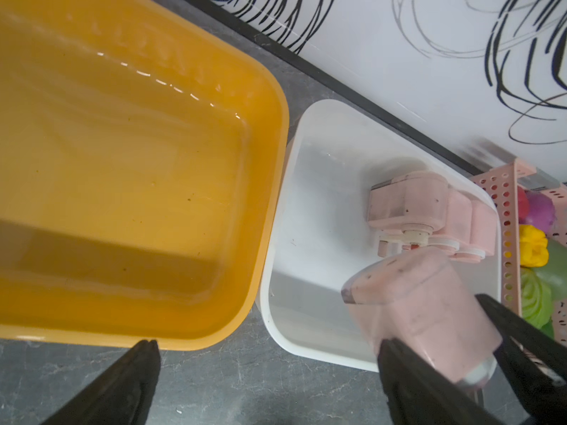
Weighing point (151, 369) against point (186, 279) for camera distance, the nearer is point (151, 369).
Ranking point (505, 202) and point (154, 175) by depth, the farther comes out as point (505, 202).
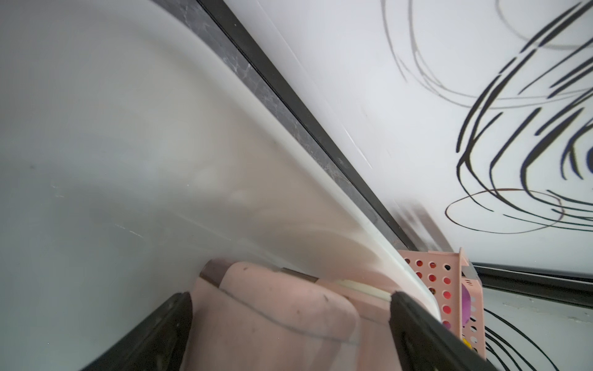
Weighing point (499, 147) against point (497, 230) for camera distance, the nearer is point (499, 147).
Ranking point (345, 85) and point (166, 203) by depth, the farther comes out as point (345, 85).
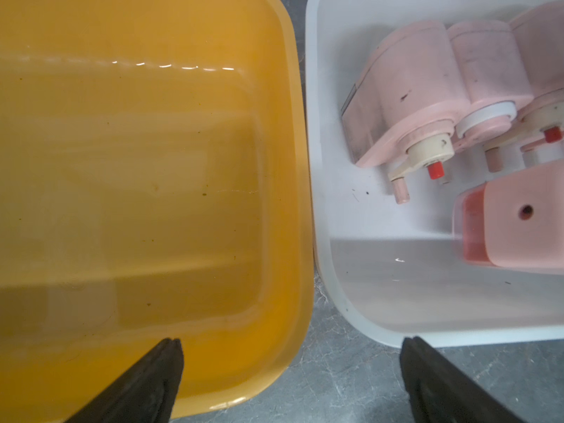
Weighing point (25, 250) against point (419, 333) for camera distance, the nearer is point (419, 333).
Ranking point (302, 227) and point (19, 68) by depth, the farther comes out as point (19, 68).
